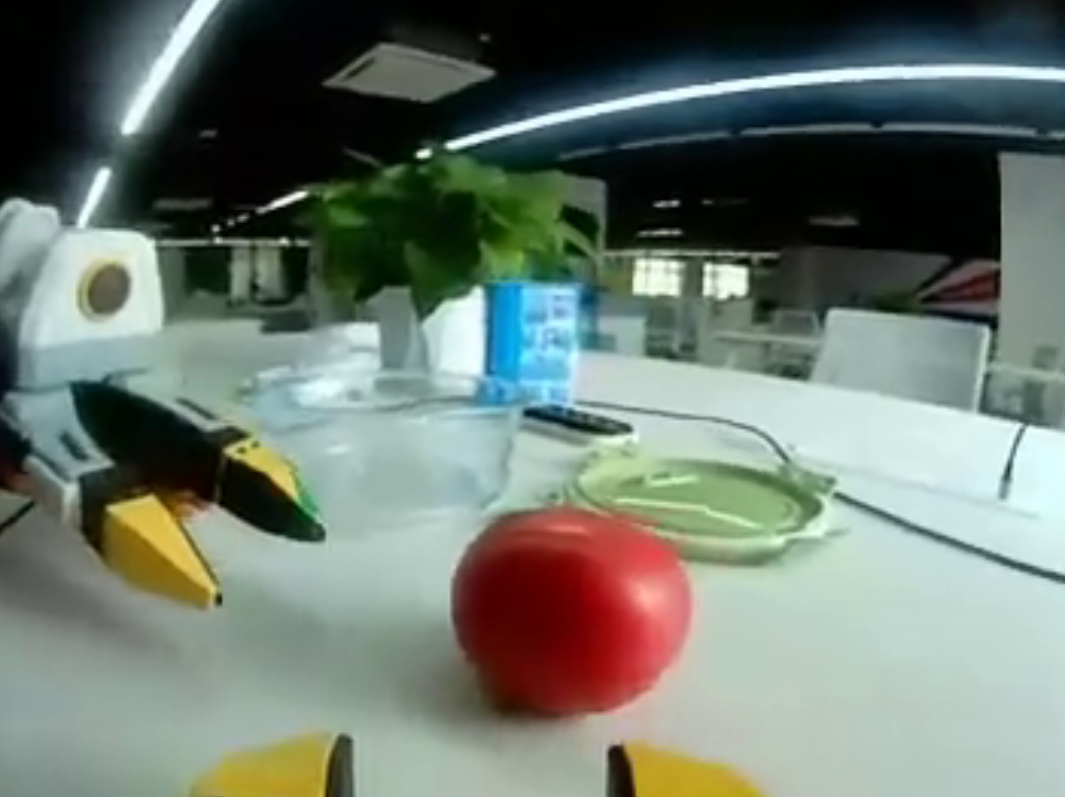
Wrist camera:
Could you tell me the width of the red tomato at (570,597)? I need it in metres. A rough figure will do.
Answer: It measures about 0.06 m.
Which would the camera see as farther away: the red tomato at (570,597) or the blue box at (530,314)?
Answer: The blue box is further away.
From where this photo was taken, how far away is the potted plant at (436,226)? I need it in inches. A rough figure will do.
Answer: 29 in, roughly.
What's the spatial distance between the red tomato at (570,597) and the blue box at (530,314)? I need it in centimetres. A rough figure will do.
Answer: About 52 cm, straight-line.
